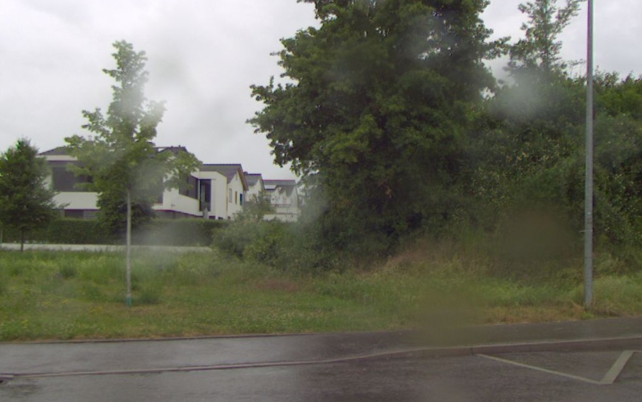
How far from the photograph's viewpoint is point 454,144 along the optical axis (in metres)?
22.0

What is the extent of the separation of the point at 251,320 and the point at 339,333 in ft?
5.04

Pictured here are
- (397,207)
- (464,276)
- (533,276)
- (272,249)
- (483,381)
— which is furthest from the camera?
(272,249)

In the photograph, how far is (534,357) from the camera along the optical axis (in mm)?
9690

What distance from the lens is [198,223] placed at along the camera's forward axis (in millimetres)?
47503

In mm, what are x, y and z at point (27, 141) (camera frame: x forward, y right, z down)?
(33842, -14703, -2865)

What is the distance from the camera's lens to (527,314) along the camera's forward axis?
13254 mm

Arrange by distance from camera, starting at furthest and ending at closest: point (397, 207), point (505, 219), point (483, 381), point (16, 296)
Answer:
point (397, 207) → point (505, 219) → point (16, 296) → point (483, 381)

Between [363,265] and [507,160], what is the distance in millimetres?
5459

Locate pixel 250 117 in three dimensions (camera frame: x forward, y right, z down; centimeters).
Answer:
(2114, -216, -241)

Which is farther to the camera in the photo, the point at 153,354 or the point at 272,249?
the point at 272,249

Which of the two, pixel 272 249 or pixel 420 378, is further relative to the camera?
pixel 272 249

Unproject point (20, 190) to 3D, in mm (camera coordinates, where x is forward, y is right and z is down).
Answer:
(33069, -14744, -508)

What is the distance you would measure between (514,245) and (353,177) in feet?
14.8

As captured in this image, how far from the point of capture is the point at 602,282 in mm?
15374

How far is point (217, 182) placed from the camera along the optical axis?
205ft

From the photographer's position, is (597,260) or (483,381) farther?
(597,260)

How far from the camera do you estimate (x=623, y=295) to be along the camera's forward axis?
50.4 feet

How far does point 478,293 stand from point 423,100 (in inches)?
301

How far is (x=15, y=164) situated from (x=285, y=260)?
18.4m

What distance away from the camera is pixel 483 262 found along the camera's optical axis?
18.0 m

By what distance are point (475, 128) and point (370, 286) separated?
9.61m

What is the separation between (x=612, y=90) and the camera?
75.1ft
